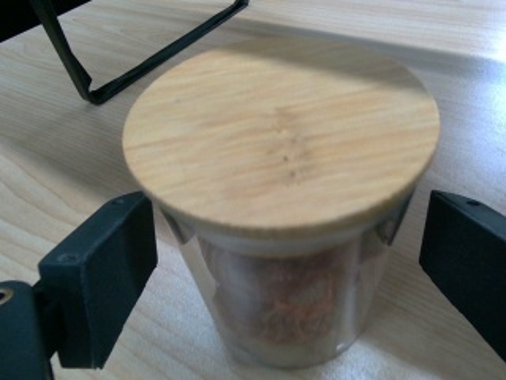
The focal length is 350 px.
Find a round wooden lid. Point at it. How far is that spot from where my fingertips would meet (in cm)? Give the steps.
Where the fingertips would meet: pixel (286, 211), depth: about 11.2 cm
Round wooden lid: pixel (280, 132), depth: about 7.0 cm
Forward = object depth - fingertip depth = 7.0 - 11.2 = -4.2 cm
Right of the fingertips: about -0.4 cm
Down from the fingertips: about -1.9 cm
Distance = sqrt(forward^2 + right^2 + down^2) = sqrt((-4.2)^2 + (-0.4)^2 + (-1.9)^2) = 4.6 cm
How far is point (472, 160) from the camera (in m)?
0.170
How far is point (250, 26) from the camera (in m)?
0.312
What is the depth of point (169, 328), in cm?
12.8
